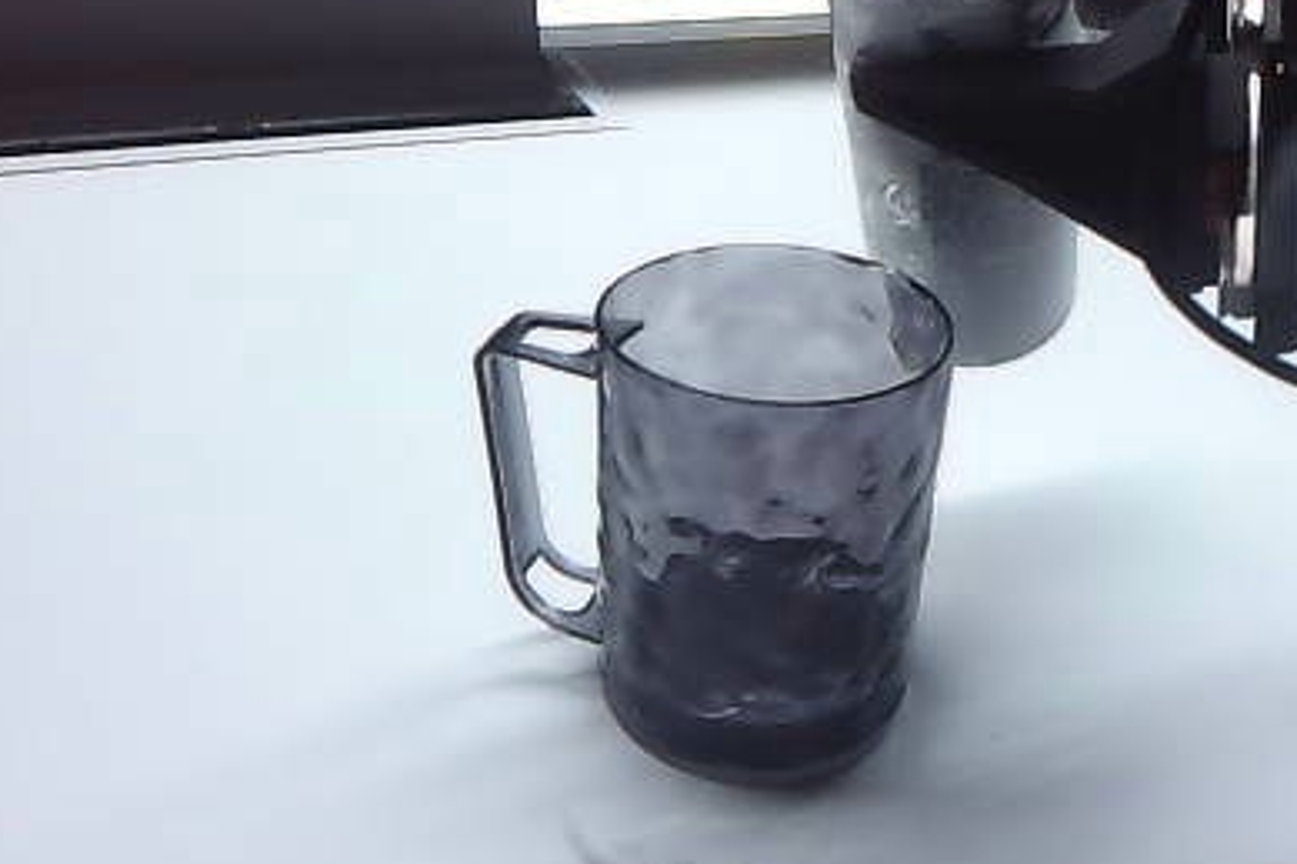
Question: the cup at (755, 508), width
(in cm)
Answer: Somewhere near 10.2cm.

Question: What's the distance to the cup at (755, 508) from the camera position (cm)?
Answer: The camera is 30.0cm from the cup at (755, 508).

